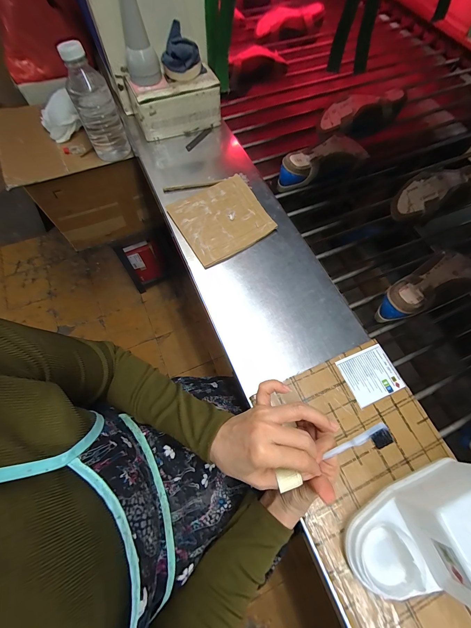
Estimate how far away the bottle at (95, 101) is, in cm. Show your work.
Edges: (66, 41), (121, 161)
True span ≈ 31.3 cm
Apparent span = √((121 - 66)² + (161 - 41)²) = 132 px
Focal length ≈ 270 px
Depth = focal length · true span / apparent span = 270 · 31.3 / 132 = 64.0 cm
